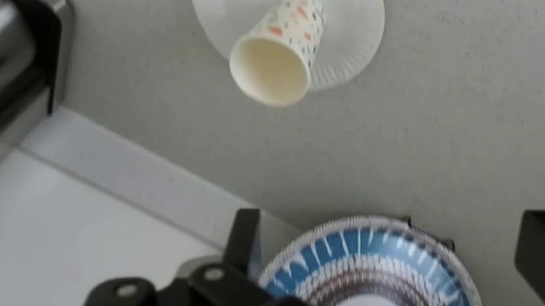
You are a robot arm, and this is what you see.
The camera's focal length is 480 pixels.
**Question:** Estimate the distance from the camera to the spot at pixel x=135, y=152.
**Answer:** About 77.8 centimeters

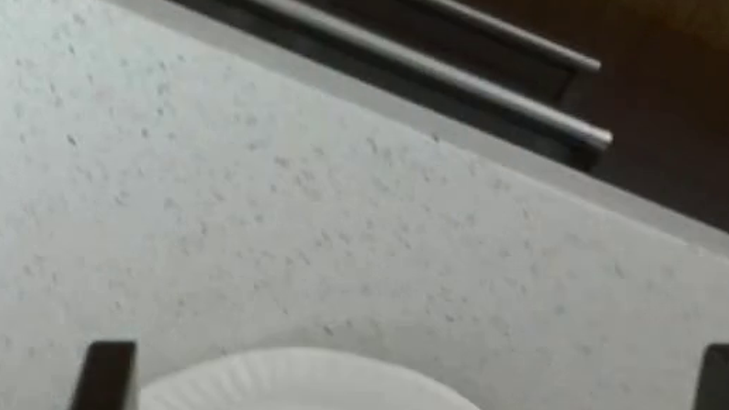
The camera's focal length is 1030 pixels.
**Question:** Estimate the distance from the camera to the spot at pixel x=368, y=210.
**Answer:** About 42.6 centimeters

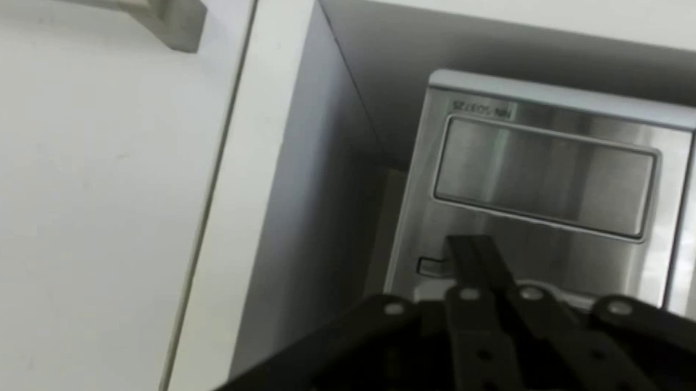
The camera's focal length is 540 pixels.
**Question:** Estimate the distance from the camera to the spot at pixel x=267, y=254.
**Answer:** About 18.6 centimeters

